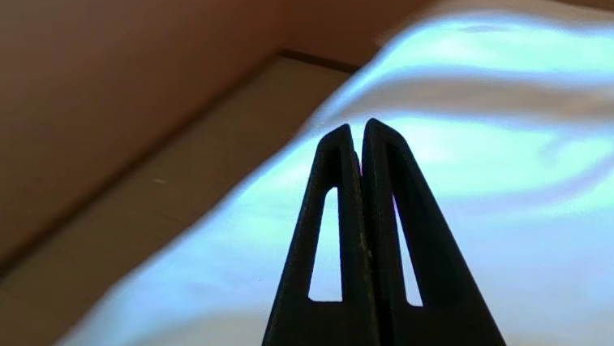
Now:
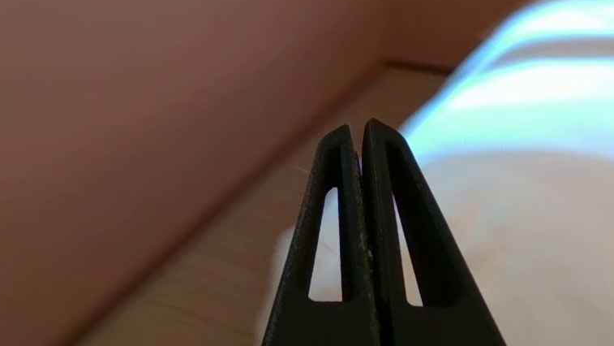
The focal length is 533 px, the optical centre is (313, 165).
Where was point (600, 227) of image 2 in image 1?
out of view
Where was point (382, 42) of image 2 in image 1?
[279, 31]
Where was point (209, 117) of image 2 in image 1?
[32, 122]
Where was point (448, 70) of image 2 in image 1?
[347, 67]
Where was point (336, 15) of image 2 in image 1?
out of view
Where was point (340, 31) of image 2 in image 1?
[225, 18]
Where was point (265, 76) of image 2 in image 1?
[120, 71]
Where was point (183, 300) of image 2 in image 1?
out of view
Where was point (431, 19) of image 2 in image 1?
[333, 10]
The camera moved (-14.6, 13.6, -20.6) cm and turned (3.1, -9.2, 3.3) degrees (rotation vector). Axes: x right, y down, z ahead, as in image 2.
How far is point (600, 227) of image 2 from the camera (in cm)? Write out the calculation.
In image 1: out of view, so can't triangulate
Depth by eye: about 47.8 cm
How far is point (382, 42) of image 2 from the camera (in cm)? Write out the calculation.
In image 1: (279, 31)
Lens distortion: small
Corrected for the turn = (279, 31) rotated by (-3.1, 9.2, -3.3) degrees = (358, 61)
Disparity in x = 358 - 382 = -24 px
Pixels from centre = 358 - 313 = 45 px
Depth = (focal length * move right - pixels from centre * move ahead) / disparity = (533 * (-14.6) - 45 * (-20.6)) / (-24) = (-7781.8 - (-927)) / (-24) = -6854.8 / (-24) = 285.6 cm
